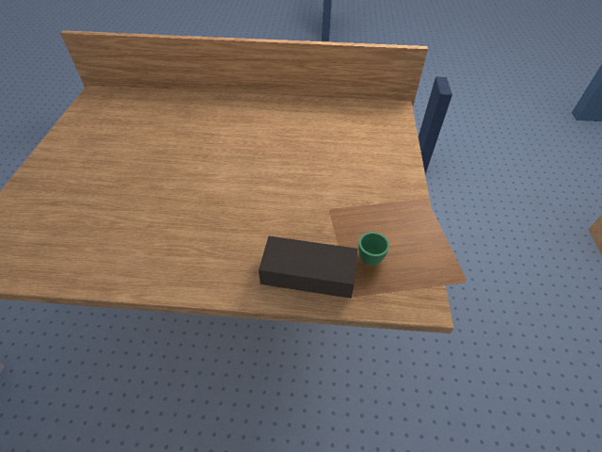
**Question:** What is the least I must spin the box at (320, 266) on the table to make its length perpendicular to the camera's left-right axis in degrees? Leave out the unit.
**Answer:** 81

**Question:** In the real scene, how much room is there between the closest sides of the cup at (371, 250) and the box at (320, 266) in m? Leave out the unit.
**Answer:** 0.008

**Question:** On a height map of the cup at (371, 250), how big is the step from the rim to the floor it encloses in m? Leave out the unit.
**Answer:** 0.049

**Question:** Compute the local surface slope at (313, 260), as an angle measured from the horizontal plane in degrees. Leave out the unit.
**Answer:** 0

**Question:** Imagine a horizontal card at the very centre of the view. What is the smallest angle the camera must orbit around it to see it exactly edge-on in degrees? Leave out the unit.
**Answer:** 50

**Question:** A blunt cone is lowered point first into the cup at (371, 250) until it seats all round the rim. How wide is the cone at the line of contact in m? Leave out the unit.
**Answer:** 0.061

